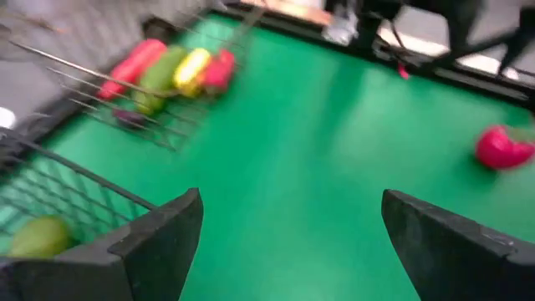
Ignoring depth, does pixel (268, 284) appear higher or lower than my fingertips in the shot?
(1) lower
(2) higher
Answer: 1
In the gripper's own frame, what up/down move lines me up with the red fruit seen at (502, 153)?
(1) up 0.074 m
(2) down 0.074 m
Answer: 2
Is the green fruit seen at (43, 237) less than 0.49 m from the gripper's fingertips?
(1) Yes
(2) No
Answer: 1
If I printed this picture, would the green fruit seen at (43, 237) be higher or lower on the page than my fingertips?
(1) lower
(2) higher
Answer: 1
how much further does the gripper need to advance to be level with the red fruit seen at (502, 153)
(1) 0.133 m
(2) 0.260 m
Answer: 2
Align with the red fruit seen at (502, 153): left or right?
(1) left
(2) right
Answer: 2
